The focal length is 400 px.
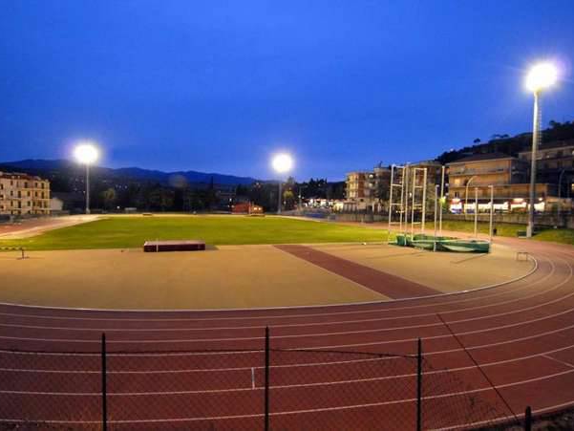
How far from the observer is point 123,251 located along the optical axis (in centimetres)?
2408

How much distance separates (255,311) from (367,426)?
6.26 meters

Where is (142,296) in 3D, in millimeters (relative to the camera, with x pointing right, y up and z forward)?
(-4833, -2728, 13412)

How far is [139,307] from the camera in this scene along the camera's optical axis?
12.1 m

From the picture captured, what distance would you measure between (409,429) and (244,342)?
437 centimetres

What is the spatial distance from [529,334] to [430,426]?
220 inches

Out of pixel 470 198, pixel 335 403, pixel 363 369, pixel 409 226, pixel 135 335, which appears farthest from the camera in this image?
pixel 470 198

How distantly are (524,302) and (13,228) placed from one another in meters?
47.7

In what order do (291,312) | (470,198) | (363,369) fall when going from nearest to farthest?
(363,369) → (291,312) → (470,198)

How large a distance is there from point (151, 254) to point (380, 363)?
17.9m

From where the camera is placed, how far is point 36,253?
908 inches

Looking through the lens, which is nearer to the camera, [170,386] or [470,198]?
[170,386]

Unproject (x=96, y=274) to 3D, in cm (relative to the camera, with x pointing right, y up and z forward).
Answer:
(-806, -252, 1702)

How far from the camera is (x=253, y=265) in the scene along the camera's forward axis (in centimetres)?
1992

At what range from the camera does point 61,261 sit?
20347 mm

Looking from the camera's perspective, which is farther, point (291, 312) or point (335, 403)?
point (291, 312)

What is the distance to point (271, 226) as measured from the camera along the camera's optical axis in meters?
50.1

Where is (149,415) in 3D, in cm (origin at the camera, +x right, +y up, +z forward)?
(-211, -306, 612)

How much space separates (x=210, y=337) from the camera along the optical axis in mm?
9489

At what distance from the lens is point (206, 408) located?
628 cm

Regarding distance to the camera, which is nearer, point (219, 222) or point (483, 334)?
point (483, 334)

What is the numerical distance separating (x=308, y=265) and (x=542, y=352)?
41.4ft

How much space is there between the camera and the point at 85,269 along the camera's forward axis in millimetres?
18105
